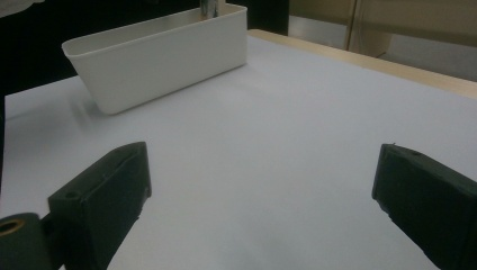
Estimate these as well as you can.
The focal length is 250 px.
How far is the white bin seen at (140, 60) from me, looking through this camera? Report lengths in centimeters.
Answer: 33.9
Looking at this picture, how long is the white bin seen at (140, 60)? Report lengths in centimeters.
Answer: 25.4
